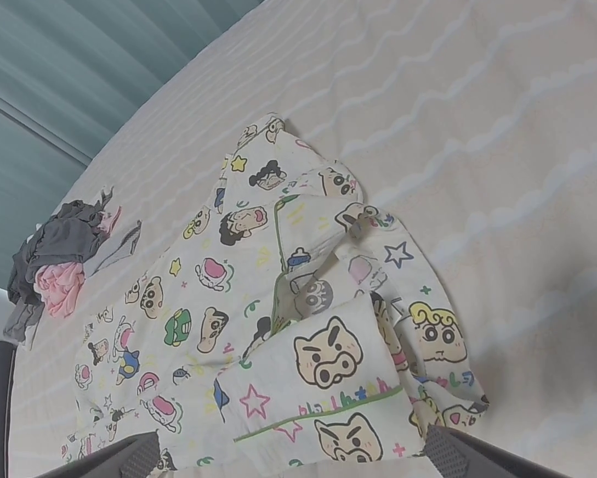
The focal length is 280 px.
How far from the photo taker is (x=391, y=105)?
319mm

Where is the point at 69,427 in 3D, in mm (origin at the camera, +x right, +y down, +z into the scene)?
(-434, 333, 357)

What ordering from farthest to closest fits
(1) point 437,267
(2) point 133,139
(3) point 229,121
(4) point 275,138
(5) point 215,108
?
(2) point 133,139 → (5) point 215,108 → (3) point 229,121 → (4) point 275,138 → (1) point 437,267

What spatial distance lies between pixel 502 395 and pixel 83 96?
6.007 ft

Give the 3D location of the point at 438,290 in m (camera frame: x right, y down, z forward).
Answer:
(0.102, 0.034, 0.192)

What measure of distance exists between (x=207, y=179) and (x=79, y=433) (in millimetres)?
458

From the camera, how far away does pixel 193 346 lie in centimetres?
28.9

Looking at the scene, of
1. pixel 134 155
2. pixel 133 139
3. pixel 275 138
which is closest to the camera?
pixel 275 138

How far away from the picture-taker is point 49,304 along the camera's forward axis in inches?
20.84

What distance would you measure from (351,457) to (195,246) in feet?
0.986

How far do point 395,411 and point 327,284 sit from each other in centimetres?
12.9

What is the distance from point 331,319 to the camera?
179mm

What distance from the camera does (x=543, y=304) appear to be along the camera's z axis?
0.523 feet

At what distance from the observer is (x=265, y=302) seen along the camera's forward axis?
26.6 centimetres

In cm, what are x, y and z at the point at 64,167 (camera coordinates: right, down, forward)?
(-135.6, -48.0, 137.2)

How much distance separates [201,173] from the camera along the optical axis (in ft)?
1.553

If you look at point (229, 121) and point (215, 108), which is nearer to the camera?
point (229, 121)

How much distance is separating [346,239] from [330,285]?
4.3 cm

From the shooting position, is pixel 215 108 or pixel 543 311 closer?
pixel 543 311

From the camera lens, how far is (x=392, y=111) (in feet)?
1.035

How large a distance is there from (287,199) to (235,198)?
138mm

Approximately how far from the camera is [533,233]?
0.184 m
